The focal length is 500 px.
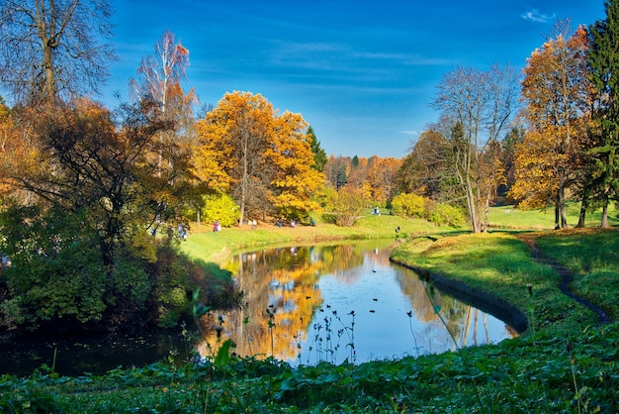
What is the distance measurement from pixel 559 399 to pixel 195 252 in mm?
21480

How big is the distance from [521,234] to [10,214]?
26.2m

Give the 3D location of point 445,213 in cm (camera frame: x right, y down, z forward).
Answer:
(1396, 66, 5119)

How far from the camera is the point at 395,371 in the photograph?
5.30 metres

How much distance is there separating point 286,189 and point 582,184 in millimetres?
22416

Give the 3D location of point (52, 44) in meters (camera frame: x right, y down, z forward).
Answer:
(-6.88, -4.36, 13.37)

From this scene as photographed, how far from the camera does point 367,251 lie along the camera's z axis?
109 feet

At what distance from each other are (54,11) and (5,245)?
628cm

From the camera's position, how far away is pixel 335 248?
113 ft

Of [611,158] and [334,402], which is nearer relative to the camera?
[334,402]

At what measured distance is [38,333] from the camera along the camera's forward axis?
12.6 meters

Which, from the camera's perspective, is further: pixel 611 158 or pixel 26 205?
pixel 611 158

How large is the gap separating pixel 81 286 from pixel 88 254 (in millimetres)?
894

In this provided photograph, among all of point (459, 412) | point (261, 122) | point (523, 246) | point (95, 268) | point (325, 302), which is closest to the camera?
point (459, 412)

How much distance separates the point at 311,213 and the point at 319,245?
1639cm

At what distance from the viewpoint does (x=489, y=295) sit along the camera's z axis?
16672mm

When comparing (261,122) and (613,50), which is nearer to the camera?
(613,50)

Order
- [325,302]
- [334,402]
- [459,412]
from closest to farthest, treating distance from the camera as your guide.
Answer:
1. [459,412]
2. [334,402]
3. [325,302]

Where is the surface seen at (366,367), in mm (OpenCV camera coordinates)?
(614, 1735, 5383)

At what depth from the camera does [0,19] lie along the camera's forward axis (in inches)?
499

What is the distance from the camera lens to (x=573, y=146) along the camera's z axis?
26.8m

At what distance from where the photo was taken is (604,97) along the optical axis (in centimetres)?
2641

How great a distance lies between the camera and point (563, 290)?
14.8m
